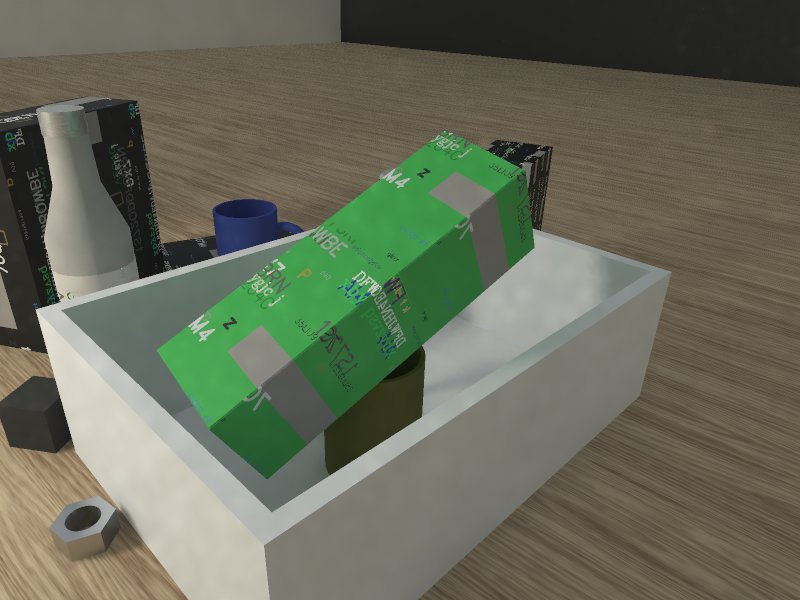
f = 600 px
Question: From where the camera stands, is the box near (352, 300) or the block near (35, 416) closer? Answer in a sentence.
Answer: Checking the box near (352, 300) against the block near (35, 416), the one with less depth is the box.

Question: From this vantage point, how far off is the nut near (80, 520)? Answer in a sentence.
Answer: In camera coordinates, the nut near (80, 520) has a depth of 379 millimetres.

Question: Kindly provide the distance between the box near (352, 300) and the spot at pixel (149, 376). Answer in a sentence.
Answer: The direct distance between the box near (352, 300) and the spot at pixel (149, 376) works out to 221 millimetres.

